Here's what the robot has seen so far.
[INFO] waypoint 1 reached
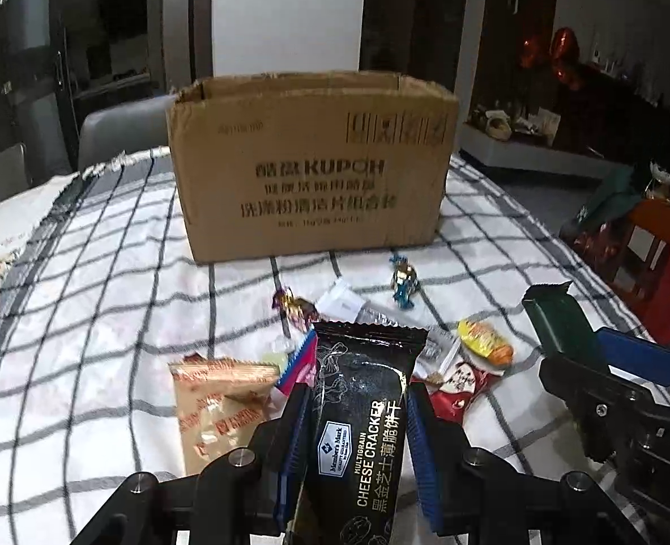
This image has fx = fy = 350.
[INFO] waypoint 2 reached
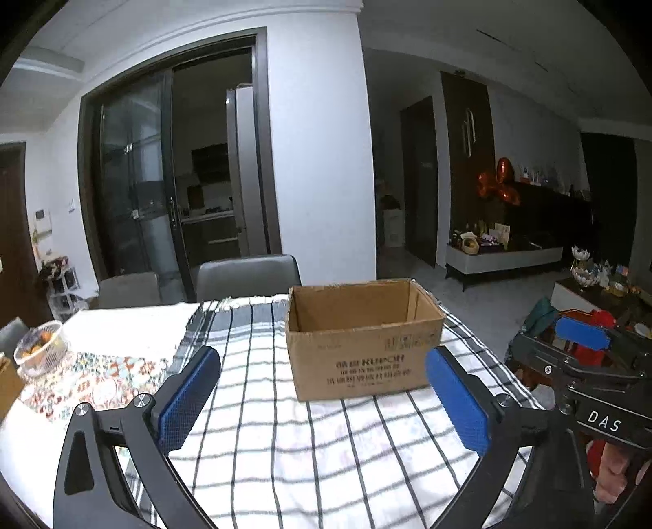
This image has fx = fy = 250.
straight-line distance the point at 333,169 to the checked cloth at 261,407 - 131.2cm
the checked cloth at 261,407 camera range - 37.4cm
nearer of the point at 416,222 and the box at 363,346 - The box at 363,346
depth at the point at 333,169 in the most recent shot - 136.5cm
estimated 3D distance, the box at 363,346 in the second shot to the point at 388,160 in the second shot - 378.3cm
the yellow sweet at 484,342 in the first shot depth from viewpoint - 22.7cm
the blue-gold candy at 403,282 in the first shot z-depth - 27.4cm
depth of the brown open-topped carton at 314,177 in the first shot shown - 27.2cm
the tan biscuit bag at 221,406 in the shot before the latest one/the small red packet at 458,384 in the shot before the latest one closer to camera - The tan biscuit bag
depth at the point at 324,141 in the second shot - 129.6cm
